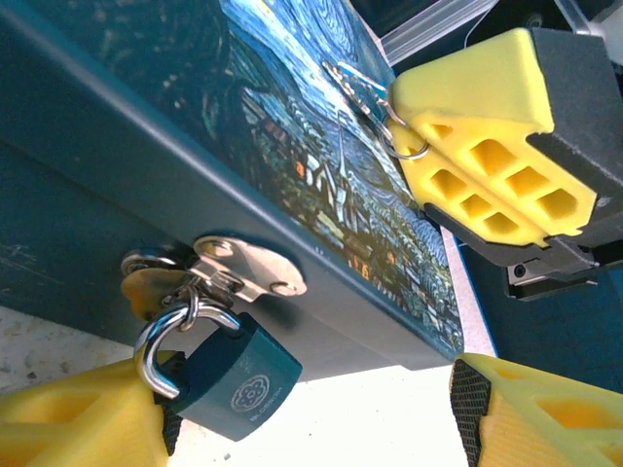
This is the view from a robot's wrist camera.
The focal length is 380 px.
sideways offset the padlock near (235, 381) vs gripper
Roughly 1.7 centimeters left.
